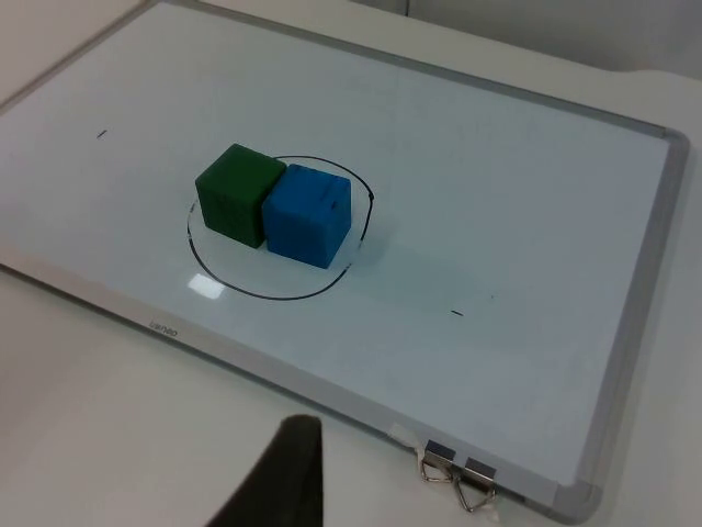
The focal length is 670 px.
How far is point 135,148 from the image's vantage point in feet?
1.926

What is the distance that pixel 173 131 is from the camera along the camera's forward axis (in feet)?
1.979

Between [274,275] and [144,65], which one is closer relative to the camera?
[274,275]

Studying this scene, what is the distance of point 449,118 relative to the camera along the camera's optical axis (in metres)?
0.619

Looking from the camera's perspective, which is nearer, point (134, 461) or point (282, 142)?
point (134, 461)

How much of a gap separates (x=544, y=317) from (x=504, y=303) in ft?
0.096

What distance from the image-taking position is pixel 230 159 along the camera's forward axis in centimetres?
49.8

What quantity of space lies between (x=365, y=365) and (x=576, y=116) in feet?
1.108

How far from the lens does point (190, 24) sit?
0.721 metres

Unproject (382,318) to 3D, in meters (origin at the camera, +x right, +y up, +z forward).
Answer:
(0.023, -0.026, 0.469)

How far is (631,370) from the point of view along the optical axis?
17.63 inches

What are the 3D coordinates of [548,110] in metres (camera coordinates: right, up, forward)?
(0.186, 0.161, 0.627)

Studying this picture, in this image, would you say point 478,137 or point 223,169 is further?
point 478,137

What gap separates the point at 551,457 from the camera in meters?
0.405

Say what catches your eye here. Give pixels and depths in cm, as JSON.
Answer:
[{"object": "green cube", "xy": [239, 192], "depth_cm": 47.7}, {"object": "blue cube", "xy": [308, 215], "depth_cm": 46.1}]

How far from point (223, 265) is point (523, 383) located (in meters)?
0.231

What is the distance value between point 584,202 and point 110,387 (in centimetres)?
38.8

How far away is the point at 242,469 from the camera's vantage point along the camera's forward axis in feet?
1.318
